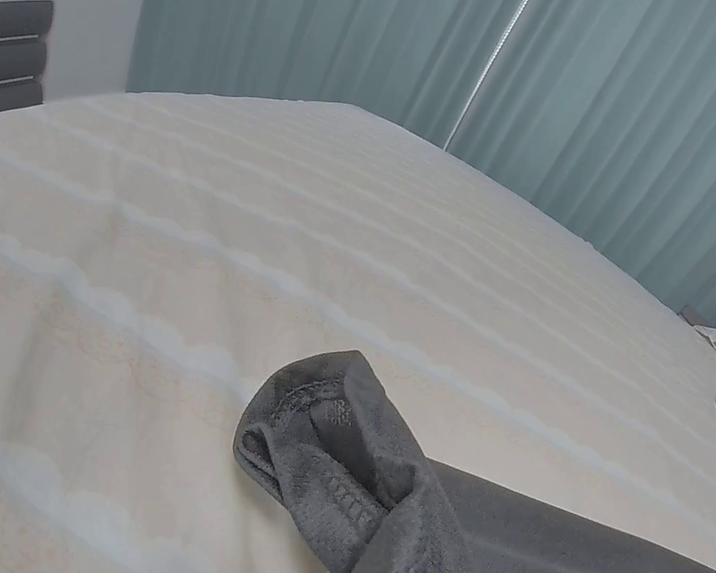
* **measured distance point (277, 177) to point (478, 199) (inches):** 19
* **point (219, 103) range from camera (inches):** 23
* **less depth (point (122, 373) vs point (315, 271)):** point (122, 373)
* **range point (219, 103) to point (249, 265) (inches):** 19
